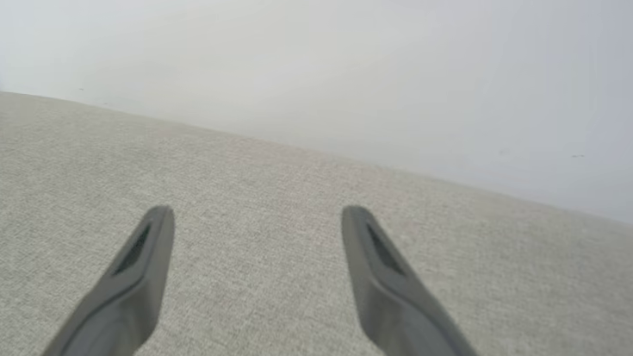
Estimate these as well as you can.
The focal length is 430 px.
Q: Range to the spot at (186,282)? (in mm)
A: Approximately 207 millimetres.
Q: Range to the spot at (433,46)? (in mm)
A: Approximately 485 millimetres.
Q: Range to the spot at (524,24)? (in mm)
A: Approximately 450 millimetres.
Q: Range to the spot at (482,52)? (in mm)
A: Approximately 472 millimetres.
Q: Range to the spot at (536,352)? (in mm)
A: Approximately 194 millimetres.
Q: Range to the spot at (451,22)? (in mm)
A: Approximately 470 millimetres.
